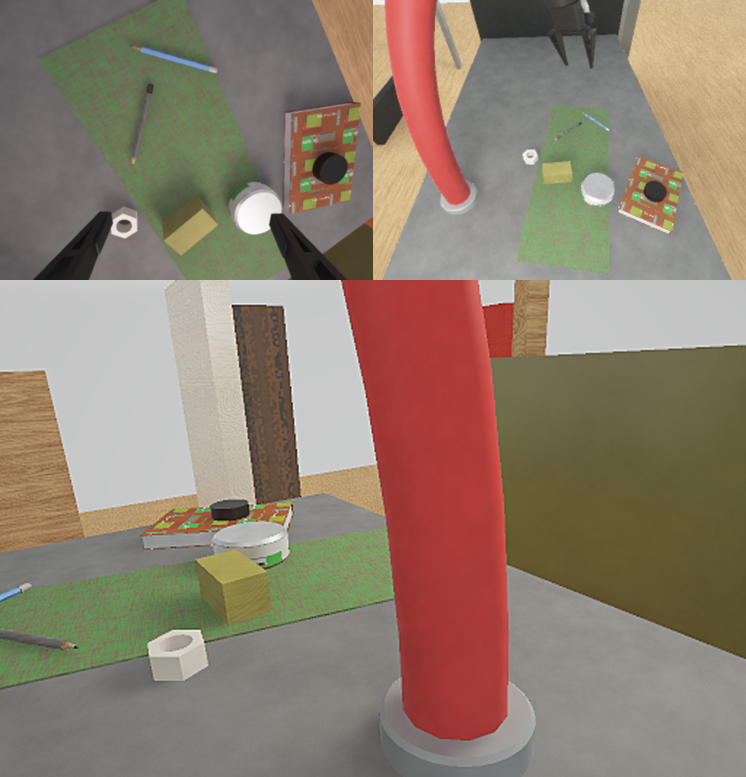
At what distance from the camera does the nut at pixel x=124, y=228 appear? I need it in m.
0.351 meters

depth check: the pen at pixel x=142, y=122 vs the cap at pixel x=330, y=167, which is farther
The cap

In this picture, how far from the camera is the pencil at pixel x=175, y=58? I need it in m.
0.298 meters

